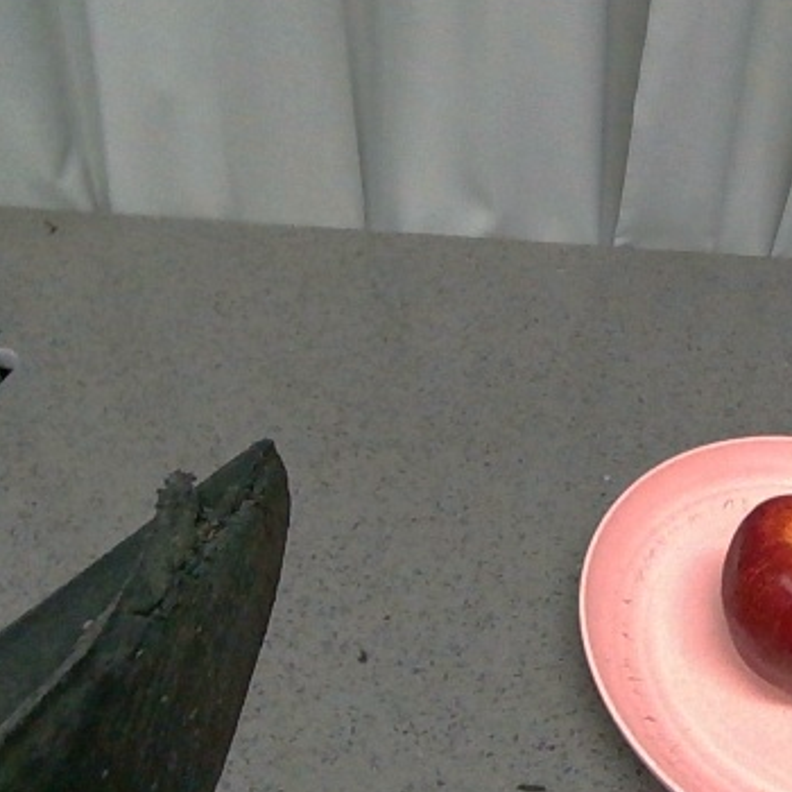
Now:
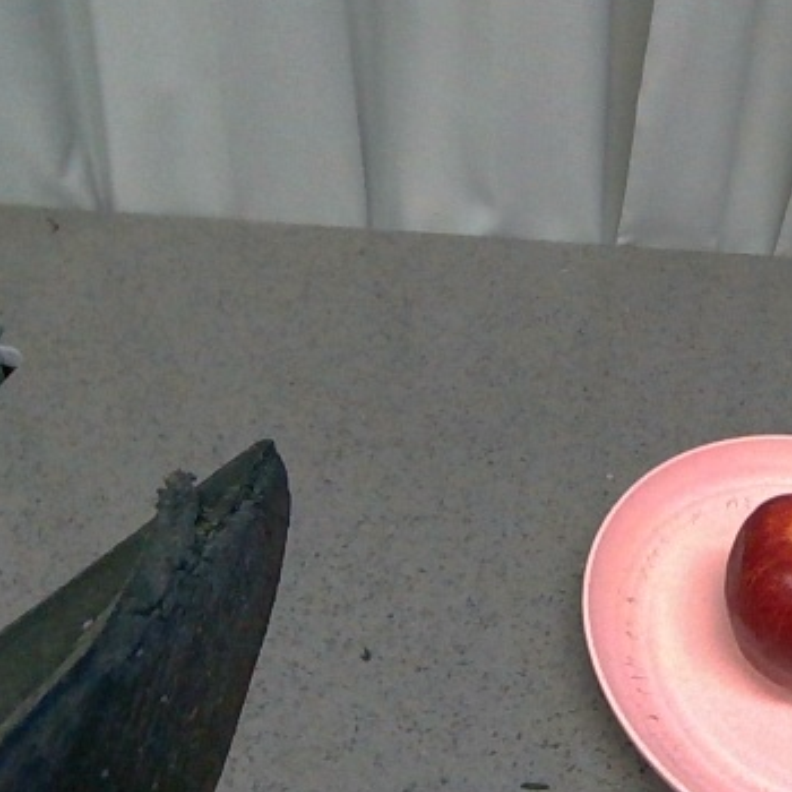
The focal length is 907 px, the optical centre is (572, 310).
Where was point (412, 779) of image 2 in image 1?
[409, 781]
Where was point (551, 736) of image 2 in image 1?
[547, 738]
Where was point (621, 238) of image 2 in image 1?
[618, 239]
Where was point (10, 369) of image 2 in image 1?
[6, 372]
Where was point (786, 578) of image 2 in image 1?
[782, 579]
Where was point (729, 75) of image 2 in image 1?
[726, 76]
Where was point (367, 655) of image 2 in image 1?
[364, 656]
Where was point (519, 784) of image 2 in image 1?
[515, 785]
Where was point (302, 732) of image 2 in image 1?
[298, 734]
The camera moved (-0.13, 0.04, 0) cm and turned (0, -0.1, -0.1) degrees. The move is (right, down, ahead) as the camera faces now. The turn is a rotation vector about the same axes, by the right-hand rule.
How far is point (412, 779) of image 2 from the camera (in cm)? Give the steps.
Match in image 1: (409, 781)
Lens distortion: small
Without the rotation = (409, 781) rotated by (0, 0.1, 0.1) degrees = (410, 781)
Parallax in x = 410 - 412 = -2 px, too small to triangulate
Estimated depth ≈ 35.6 cm
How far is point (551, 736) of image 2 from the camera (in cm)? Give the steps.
Match in image 1: (547, 738)
Lens distortion: small
Without the rotation = (547, 738) rotated by (0, 0.1, 0.1) degrees = (548, 738)
Parallax in x = 548 - 551 = -3 px, too small to triangulate
Estimated depth ≈ 37.4 cm
